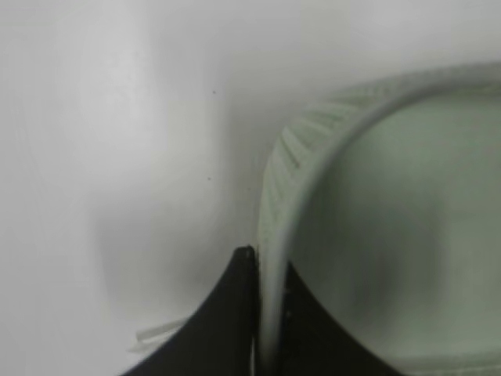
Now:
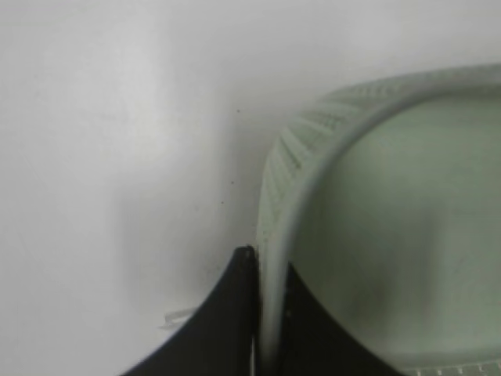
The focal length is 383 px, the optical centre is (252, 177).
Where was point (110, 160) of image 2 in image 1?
[62, 154]
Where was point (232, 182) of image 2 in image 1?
[212, 178]
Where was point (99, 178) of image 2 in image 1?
[49, 175]
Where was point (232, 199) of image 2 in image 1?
[213, 197]
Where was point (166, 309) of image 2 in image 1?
[139, 326]
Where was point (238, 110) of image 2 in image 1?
[217, 89]
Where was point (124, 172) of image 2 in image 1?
[79, 168]
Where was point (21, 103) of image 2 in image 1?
out of view
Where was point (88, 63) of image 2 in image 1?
[26, 33]
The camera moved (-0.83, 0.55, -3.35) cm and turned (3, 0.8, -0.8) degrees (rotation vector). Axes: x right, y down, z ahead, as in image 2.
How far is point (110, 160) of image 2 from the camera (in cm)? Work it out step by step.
Same point in image 1: (62, 154)
Lens distortion: small
With the camera's turn undone = (62, 154) rotated by (-3, -0.8, 0.8) degrees = (56, 171)
Parallax in x = 56 − 110 = -54 px
Pixels from centre = 56 − 252 = -196 px
Depth = (focal length × move right − pixels from centre × move ahead) ÷ parallax = (383 × (-0.83) − (-196) × (-3.35)) ÷ (-54) = (-317.89 − 656.6) ÷ (-54) = -974.49 ÷ (-54) = 18.0 cm
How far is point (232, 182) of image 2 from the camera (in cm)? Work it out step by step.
Same point in image 1: (212, 178)
Lens distortion: small
With the camera's turn undone = (212, 178) rotated by (-3, -0.8, 0.8) degrees = (206, 197)
Parallax in x = 206 − 232 = -26 px
Pixels from centre = 206 − 252 = -46 px
Depth = (focal length × move right − pixels from centre × move ahead) ÷ parallax = (383 × (-0.83) − (-46) × (-3.35)) ÷ (-26) = (-317.89 − 154.1) ÷ (-26) = -471.99 ÷ (-26) = 18.2 cm
